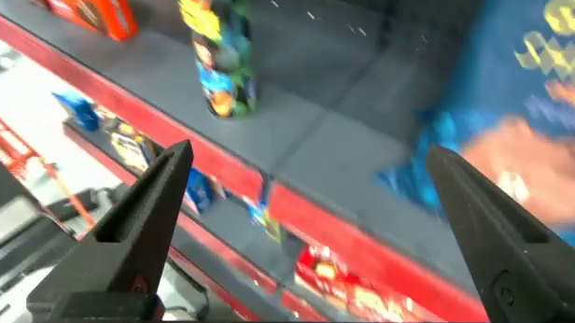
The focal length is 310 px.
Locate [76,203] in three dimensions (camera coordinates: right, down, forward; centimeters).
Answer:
(-94.0, 18.5, 135.1)

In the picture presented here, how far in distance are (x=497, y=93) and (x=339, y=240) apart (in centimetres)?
19.1

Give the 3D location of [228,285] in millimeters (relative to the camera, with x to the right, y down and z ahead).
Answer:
(-202, 423, 1038)

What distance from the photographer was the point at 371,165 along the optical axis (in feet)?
1.124

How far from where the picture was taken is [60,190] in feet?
4.535

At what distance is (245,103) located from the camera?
0.372 m

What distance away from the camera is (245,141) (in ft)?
1.208

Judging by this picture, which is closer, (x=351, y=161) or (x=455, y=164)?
(x=455, y=164)

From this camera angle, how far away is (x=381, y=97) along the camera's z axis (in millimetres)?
414

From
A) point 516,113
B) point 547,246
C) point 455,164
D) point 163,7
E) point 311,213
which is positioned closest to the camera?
point 547,246

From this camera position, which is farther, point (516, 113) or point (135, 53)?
point (135, 53)

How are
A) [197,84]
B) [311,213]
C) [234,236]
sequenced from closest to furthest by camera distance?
[311,213] → [197,84] → [234,236]

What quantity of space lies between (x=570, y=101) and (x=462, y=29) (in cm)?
22.3

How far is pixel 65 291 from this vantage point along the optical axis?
63 mm

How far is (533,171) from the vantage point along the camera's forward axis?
225 mm

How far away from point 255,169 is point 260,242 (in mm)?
427

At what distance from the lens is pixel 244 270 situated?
0.732 m

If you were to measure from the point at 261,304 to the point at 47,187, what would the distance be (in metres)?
1.148

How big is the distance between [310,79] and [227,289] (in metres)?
0.840

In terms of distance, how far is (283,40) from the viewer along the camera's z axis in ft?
1.630

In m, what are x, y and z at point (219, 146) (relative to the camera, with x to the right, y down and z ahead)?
(-0.082, -0.018, 0.368)

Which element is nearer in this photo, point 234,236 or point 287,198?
point 287,198

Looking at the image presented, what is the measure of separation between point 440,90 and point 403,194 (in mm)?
193
